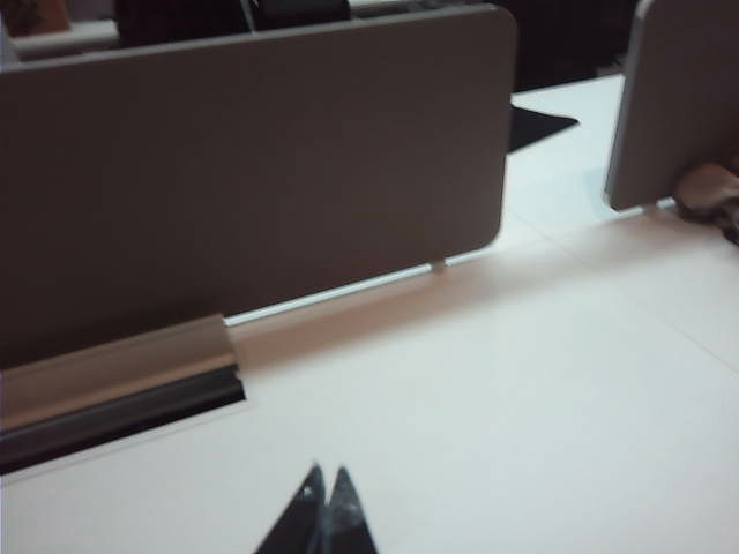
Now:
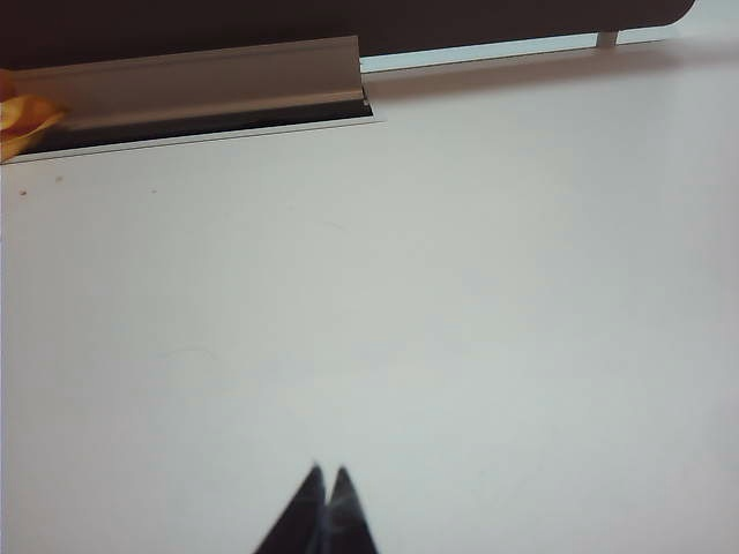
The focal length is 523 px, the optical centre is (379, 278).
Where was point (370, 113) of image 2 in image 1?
[242, 395]
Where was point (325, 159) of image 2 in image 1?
[205, 476]
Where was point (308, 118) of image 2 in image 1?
[186, 408]
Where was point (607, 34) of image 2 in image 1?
[438, 262]
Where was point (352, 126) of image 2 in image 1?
[230, 416]
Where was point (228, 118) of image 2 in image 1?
[105, 416]
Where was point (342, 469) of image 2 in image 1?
moved
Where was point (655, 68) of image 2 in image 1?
[477, 302]
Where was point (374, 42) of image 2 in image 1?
[240, 308]
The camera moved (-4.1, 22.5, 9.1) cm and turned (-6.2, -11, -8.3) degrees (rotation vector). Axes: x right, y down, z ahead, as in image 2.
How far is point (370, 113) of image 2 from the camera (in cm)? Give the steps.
Match in image 1: (242, 395)
Lens distortion: small
With the camera's turn undone = (242, 395) rotated by (6.2, 11, 8.3) degrees = (336, 321)
Parallax in y = 321 - 113 = 208 px
Pixels from centre = 321 - 278 = 43 px
Depth = (focal length · move down - pixels from centre · move ahead) / parallax = (523 · 22.5 - 43 · 9.1) / 208 = (11767.5 - 391.3) / 208 = 11376.2 / 208 = 54.7 cm
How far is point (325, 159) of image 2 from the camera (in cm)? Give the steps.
Match in image 1: (205, 476)
Lens distortion: small
With the camera's turn undone = (205, 476) rotated by (6.2, 11, 8.3) degrees = (294, 388)
Parallax in y = 388 - 159 = 229 px
Pixels from centre = 388 - 278 = 110 px
Depth = (focal length · move down - pixels from centre · move ahead) / parallax = (523 · 22.5 - 110 · 9.1) / 229 = (11767.5 - 1001) / 229 = 10766.5 / 229 = 47.0 cm
